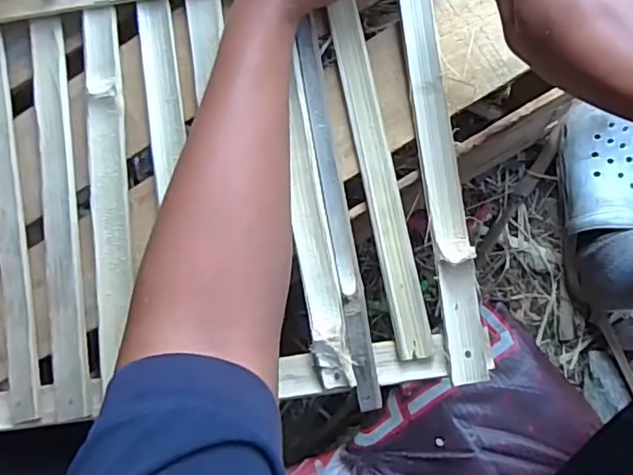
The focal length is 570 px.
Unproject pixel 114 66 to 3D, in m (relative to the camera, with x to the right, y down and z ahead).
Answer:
(-0.171, -0.148, 0.498)

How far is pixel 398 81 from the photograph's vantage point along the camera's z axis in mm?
453

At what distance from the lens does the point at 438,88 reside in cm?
43.1

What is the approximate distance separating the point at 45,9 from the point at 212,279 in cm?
32.2

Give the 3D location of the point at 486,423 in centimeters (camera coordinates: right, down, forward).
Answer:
(15.9, 16.9, 54.0)

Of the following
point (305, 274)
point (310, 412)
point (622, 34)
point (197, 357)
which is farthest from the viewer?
point (310, 412)

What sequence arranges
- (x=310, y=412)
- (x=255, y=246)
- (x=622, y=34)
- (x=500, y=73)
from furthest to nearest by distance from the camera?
(x=310, y=412), (x=500, y=73), (x=255, y=246), (x=622, y=34)

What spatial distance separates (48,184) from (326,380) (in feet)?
0.96

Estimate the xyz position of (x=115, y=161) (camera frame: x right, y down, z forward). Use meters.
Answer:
(-0.168, -0.067, 0.501)

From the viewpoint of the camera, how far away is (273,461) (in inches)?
12.41

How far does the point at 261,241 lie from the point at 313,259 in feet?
0.33

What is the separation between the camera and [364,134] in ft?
1.49

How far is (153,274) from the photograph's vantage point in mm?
352

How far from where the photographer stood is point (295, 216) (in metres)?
0.47

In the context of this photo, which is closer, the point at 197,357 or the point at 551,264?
the point at 197,357

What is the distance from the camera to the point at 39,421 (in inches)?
20.78

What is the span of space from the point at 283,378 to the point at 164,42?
299 millimetres

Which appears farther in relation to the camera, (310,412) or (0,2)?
(310,412)

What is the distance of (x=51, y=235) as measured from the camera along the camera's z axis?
20.59 inches

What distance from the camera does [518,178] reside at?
761 millimetres

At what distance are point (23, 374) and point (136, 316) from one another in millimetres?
235

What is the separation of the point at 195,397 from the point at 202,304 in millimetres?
54

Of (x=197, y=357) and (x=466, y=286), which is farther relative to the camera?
(x=466, y=286)
